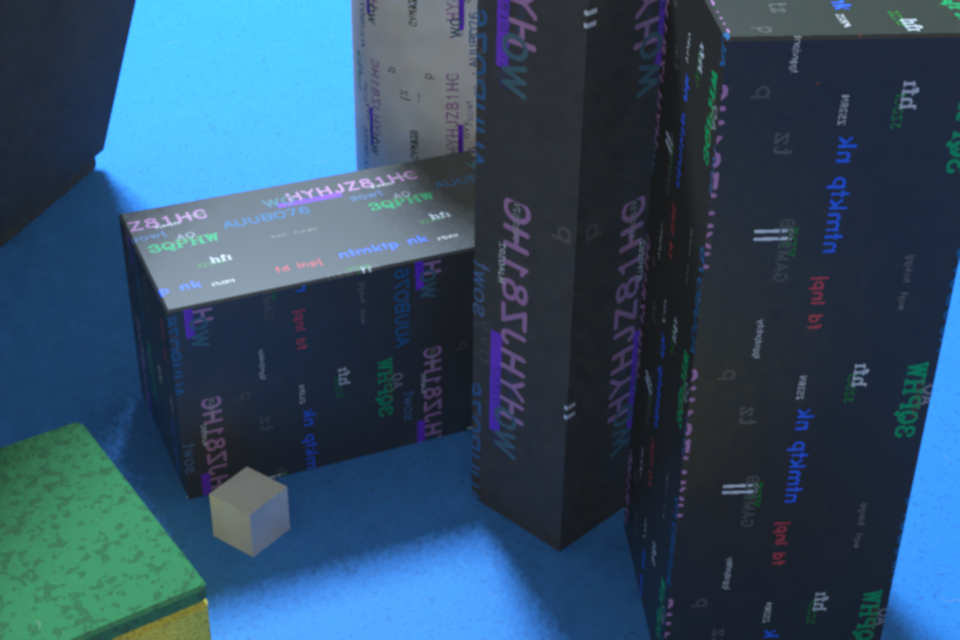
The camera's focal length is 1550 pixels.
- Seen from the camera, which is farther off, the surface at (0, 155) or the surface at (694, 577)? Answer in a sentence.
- From the camera's viewpoint, the farther of the surface at (0, 155) and the surface at (694, 577) is the surface at (0, 155).
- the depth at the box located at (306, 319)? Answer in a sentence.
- Along the camera's viewing axis, the box located at (306, 319) is 49.8cm out.
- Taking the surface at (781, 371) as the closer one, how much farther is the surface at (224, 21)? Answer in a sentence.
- The extra depth of the surface at (224, 21) over the surface at (781, 371) is 48.1cm.
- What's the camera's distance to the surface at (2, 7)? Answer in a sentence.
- From where the picture was taken, the surface at (2, 7) is about 55.3cm away.
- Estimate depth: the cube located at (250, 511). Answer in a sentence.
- The scene depth at the cube located at (250, 511) is 48.4cm.
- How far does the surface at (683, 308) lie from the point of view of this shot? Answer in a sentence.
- The surface at (683, 308) appears at a camera distance of 39.9cm.
